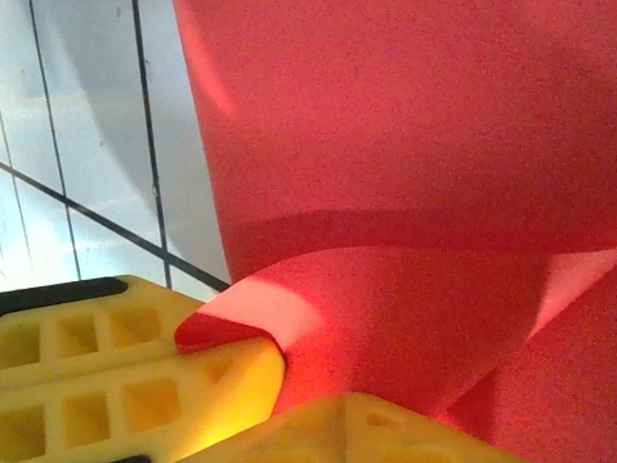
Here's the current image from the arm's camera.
Input: how far away is pixel (554, 392) from pixel (226, 280)
[1] 16.3 centimetres [2] 8.8 centimetres [3] 2.6 centimetres [4] 4.8 centimetres
Output: 2
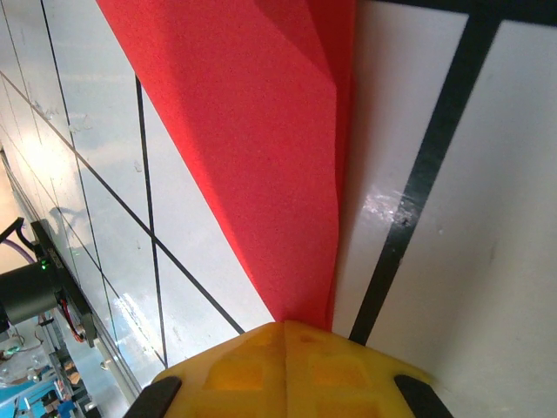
Input: how far away is pixel (496, 358) from pixel (212, 147)
[1] 7.0 centimetres [2] 10.8 centimetres [3] 16.6 centimetres [4] 25.7 centimetres
Output: 1
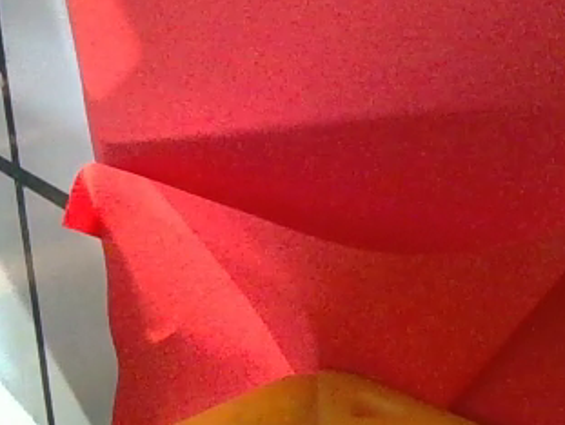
Input: how far away is pixel (198, 327) from pixel (351, 22)
[1] 2.0 centimetres [2] 5.7 centimetres [3] 1.2 centimetres [4] 3.4 centimetres
Output: 2
